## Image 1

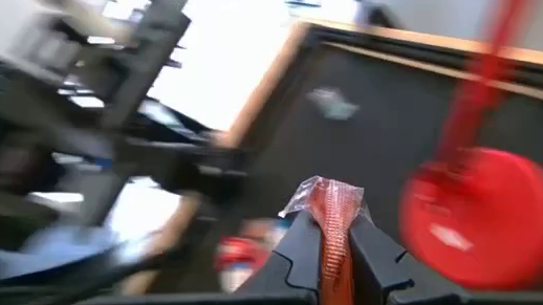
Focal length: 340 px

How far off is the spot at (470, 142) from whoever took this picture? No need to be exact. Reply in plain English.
Around 27 centimetres.
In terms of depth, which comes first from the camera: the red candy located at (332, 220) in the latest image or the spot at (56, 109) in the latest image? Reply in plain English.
The closer one is the red candy located at (332, 220) in the latest image.
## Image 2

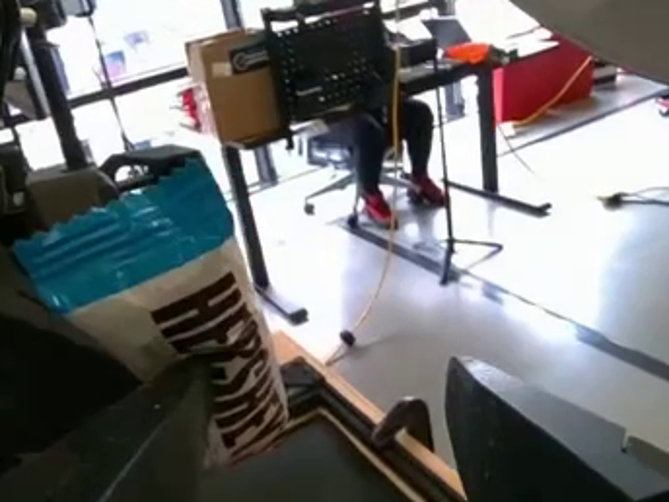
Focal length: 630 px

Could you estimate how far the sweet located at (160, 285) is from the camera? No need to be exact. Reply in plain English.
10 centimetres or so.
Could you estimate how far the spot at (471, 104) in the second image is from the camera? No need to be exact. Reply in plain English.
Around 392 centimetres.
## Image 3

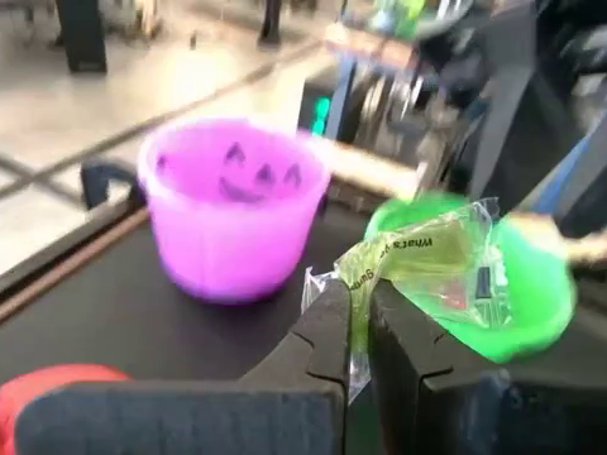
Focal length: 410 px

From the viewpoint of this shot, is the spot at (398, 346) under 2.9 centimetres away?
no
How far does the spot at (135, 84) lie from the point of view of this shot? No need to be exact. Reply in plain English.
I'd say 299 centimetres.
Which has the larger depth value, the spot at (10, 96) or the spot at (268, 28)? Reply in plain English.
The spot at (268, 28) lies farther out.
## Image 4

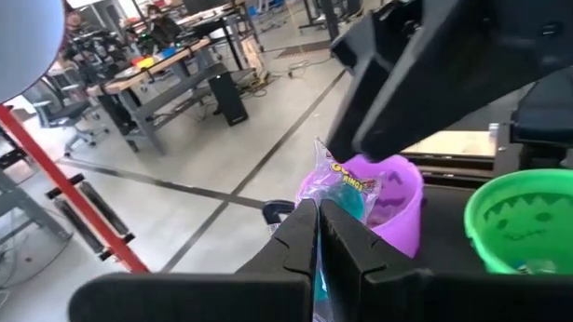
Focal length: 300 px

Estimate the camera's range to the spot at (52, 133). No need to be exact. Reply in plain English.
It's roughly 490 centimetres from the lens.
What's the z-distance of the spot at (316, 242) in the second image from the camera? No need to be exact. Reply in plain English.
About 344 centimetres from the camera.
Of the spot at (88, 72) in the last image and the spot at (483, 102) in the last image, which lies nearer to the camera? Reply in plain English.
Pretty sure it's the spot at (483, 102) in the last image.
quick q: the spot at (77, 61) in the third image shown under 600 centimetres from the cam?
yes
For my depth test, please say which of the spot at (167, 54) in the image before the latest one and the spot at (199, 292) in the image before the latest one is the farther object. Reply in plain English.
The spot at (167, 54) in the image before the latest one is the more distant one.
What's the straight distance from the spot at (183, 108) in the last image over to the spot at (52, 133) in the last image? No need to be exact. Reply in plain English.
Around 288 centimetres.
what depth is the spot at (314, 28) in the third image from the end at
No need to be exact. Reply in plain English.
Maybe 238 centimetres.
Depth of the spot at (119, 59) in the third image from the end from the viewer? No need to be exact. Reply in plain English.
The camera is 350 centimetres from the spot at (119, 59) in the third image from the end.
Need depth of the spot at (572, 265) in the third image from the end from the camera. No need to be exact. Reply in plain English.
That's 278 centimetres.
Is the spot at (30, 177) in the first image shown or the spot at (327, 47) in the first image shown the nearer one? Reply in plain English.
That's the spot at (30, 177) in the first image shown.
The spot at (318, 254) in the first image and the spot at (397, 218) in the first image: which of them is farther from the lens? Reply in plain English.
The spot at (397, 218) in the first image lies farther out.
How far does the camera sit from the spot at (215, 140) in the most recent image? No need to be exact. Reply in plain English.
I'd say 325 centimetres.
